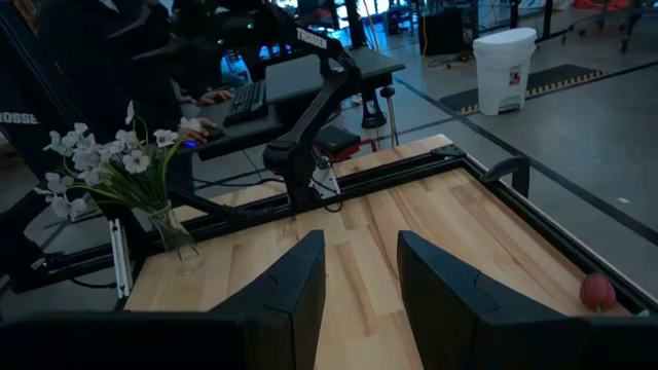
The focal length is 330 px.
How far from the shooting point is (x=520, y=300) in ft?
0.204

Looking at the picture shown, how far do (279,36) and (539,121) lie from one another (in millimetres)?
2617

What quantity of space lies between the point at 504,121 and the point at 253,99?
7.335 ft

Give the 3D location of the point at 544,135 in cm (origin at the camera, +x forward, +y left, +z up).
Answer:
(239.7, -153.5, 37.2)

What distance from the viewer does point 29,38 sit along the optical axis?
1.718 ft

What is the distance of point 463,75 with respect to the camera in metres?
3.846

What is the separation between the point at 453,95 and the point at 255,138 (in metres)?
2.913

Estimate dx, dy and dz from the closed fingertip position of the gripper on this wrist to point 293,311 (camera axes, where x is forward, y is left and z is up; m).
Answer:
(-0.048, 0.018, -0.004)

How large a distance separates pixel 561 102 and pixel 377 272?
3.006m

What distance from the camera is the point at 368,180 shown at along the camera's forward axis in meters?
0.770

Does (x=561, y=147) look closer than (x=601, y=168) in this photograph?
No

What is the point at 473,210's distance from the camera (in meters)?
0.621

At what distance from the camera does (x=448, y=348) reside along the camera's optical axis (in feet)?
0.231

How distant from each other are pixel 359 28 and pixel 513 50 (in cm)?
164.3

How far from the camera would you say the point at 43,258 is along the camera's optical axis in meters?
0.727

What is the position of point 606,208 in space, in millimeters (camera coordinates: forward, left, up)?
(1677, -1390, -109)

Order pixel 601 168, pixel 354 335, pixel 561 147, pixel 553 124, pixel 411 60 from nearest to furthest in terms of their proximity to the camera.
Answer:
pixel 354 335, pixel 601 168, pixel 561 147, pixel 553 124, pixel 411 60

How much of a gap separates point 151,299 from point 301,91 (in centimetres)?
70.1

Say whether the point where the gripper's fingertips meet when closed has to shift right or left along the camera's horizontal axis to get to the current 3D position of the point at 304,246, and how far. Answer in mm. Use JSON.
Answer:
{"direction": "left", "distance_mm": 18}

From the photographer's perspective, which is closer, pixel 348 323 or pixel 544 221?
pixel 348 323

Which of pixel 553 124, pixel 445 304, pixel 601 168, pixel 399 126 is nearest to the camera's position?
pixel 445 304

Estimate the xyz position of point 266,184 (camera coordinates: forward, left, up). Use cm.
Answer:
(86.7, 16.9, 0.6)

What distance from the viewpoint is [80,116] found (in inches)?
22.74

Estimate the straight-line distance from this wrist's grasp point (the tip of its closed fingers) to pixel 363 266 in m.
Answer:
0.468

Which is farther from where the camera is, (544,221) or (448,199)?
(448,199)

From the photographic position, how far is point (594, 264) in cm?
45.0

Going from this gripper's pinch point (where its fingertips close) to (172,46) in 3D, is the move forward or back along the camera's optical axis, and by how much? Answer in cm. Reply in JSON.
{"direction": "forward", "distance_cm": 34.6}
